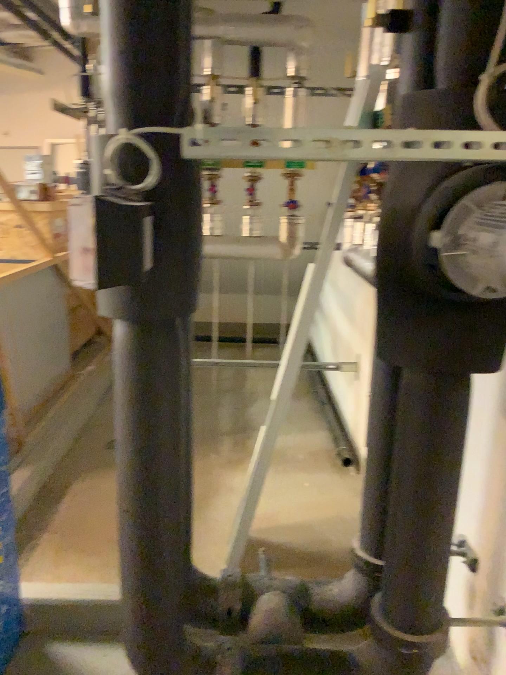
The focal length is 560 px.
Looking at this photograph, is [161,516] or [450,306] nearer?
[450,306]

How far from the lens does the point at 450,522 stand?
1.68m

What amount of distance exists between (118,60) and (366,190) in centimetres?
121

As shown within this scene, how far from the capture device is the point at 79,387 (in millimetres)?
3994

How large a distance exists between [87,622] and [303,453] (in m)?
1.67

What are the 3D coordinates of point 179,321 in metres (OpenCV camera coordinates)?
(-0.16, -0.02, 1.24)

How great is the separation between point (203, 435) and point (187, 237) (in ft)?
8.64

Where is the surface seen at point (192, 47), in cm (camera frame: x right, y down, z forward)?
(-27, -128, 254)

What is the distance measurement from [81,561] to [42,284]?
242 cm

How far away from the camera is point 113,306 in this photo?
1.03 meters

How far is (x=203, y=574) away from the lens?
6.40 ft

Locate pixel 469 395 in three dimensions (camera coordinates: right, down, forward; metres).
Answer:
(0.61, 0.18, 1.57)

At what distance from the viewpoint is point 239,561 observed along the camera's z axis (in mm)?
2287

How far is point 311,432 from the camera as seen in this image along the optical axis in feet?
11.9

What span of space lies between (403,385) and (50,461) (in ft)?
7.97

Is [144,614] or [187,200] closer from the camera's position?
[187,200]

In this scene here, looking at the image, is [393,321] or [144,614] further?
[144,614]

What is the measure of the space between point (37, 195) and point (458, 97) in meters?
4.02

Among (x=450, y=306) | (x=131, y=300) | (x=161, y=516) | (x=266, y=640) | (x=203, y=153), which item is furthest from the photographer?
(x=266, y=640)

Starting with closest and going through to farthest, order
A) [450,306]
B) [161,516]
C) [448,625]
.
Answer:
1. [450,306]
2. [161,516]
3. [448,625]

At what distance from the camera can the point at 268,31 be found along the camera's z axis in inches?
99.0

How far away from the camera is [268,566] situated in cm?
231

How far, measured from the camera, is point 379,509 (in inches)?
60.8
